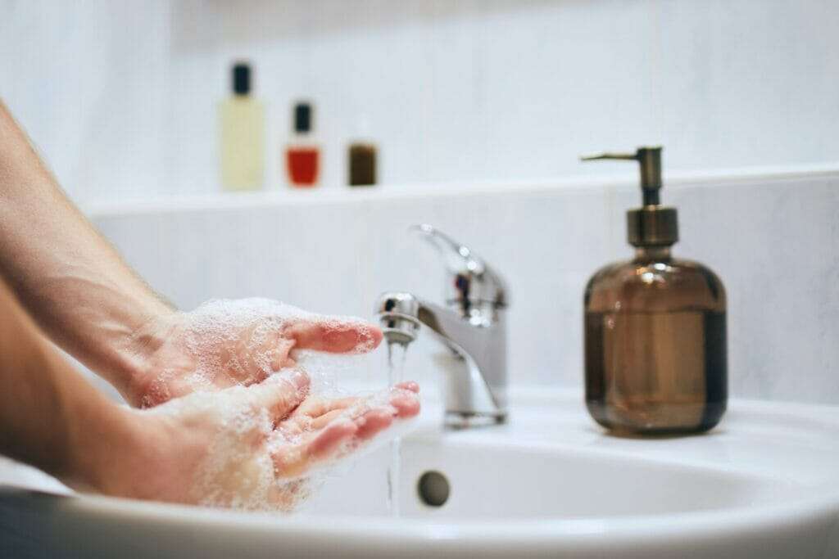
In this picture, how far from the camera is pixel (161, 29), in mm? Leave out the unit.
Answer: 1120
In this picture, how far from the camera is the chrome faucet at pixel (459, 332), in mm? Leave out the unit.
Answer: 832
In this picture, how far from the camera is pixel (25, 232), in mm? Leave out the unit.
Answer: 726
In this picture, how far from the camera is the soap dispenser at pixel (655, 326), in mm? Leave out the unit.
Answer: 783
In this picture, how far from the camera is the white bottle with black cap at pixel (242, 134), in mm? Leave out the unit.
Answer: 1063
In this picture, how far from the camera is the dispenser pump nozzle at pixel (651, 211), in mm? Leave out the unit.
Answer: 791
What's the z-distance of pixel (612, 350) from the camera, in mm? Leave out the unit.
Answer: 794
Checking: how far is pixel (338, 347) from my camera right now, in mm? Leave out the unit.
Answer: 715
